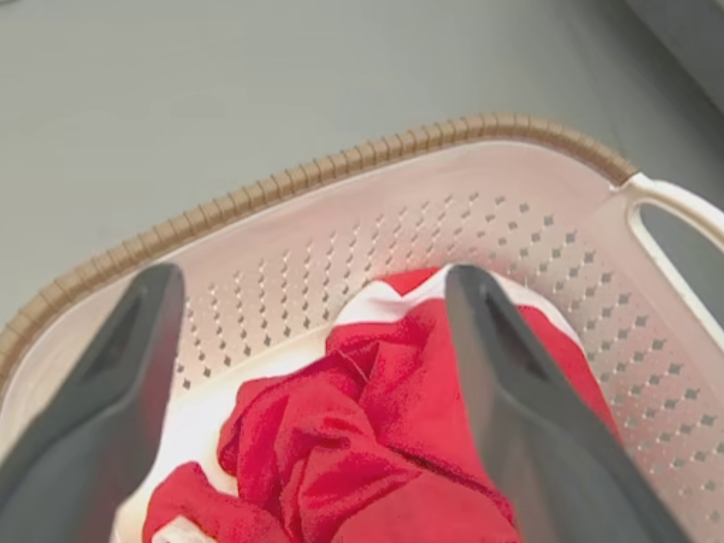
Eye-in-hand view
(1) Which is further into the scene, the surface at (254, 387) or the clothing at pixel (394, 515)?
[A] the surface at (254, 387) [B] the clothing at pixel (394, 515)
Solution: A
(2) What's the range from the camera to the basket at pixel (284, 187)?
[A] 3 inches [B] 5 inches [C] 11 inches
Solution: C
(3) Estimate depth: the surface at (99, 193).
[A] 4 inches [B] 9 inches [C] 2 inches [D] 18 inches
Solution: D
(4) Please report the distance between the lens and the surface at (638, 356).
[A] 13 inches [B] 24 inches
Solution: A
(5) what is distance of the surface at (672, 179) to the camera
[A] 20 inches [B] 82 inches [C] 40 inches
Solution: A
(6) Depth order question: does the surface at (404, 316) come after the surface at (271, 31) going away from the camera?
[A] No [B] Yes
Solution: A
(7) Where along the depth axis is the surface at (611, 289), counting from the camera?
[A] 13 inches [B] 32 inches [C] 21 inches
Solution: A
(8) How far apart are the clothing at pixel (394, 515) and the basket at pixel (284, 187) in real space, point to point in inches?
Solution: 5 inches
